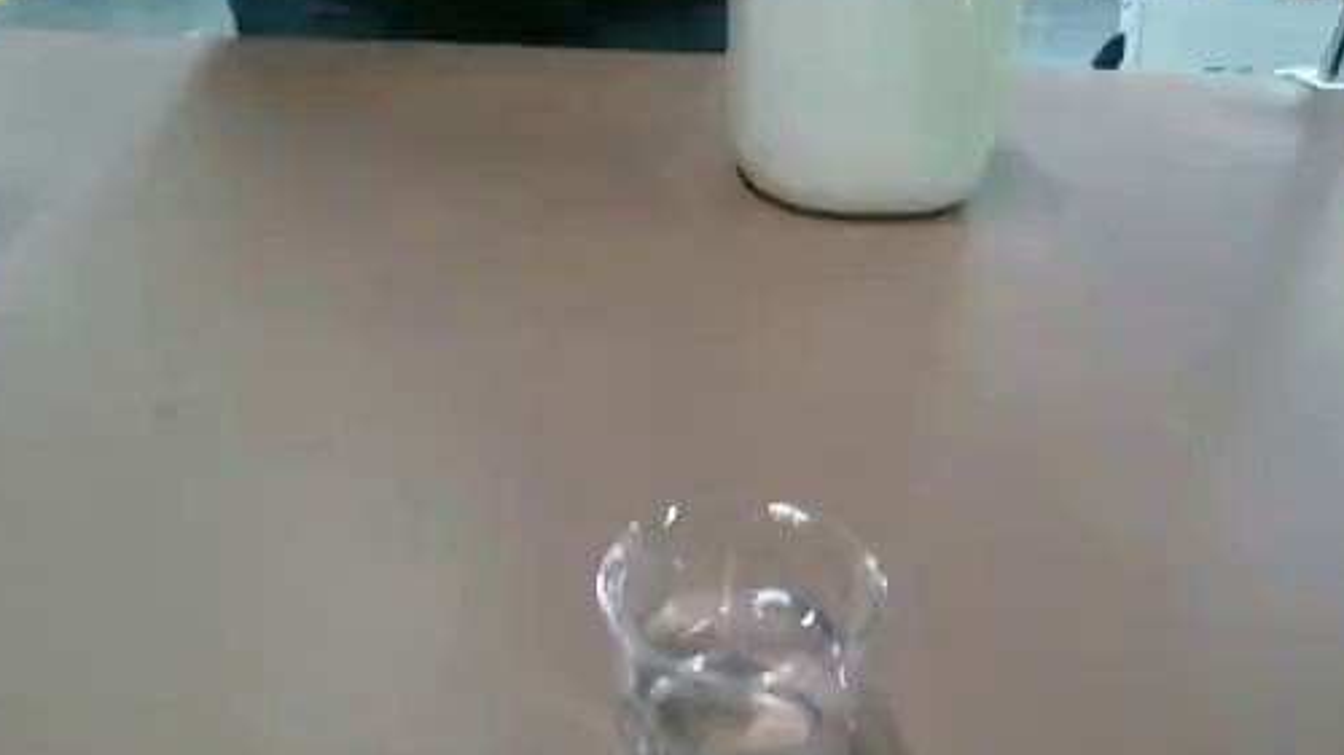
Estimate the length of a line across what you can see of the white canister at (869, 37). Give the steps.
Real size ≈ 12.6 cm
Edges: (732, 37), (1014, 37)
Apparent size = 1014 - 732 = 282 px
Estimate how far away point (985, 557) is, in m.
0.287
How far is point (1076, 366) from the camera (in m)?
0.385
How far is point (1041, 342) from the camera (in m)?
0.400
